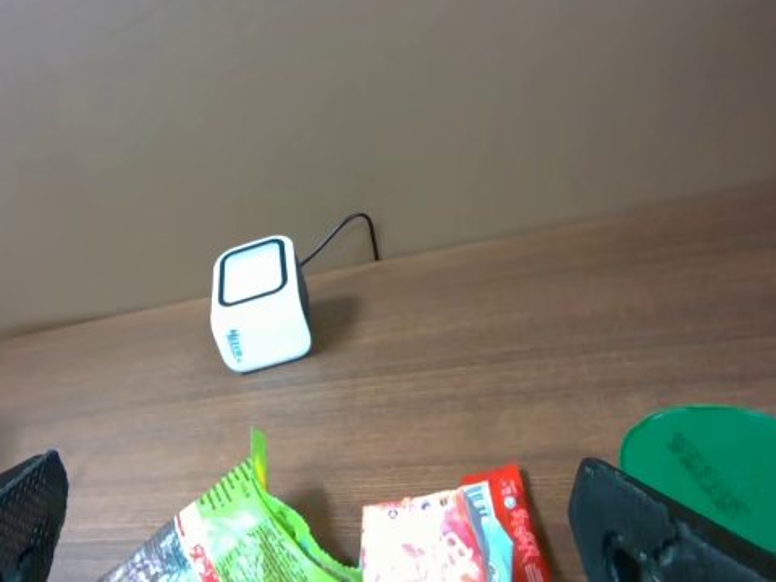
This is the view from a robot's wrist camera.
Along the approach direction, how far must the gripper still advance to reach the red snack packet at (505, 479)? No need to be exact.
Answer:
approx. 15 centimeters
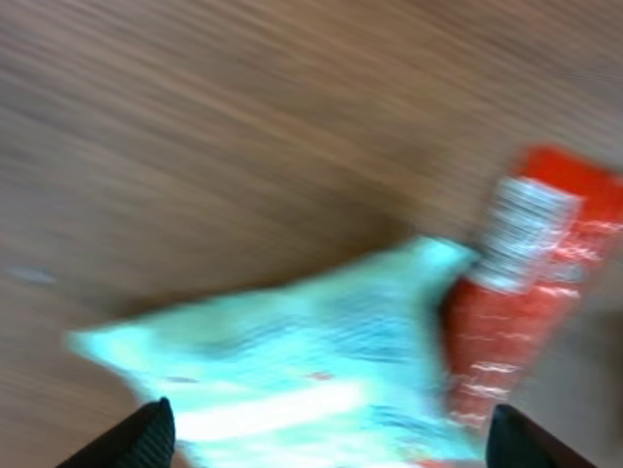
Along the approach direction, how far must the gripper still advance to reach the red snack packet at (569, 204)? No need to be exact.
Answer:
approx. 6 centimeters
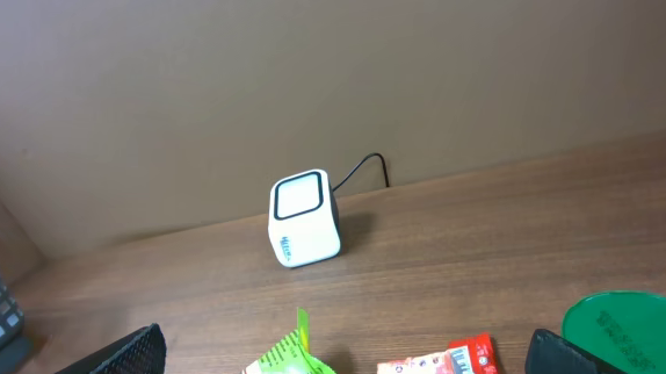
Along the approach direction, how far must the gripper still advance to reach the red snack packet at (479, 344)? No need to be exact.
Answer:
approx. 15 centimeters
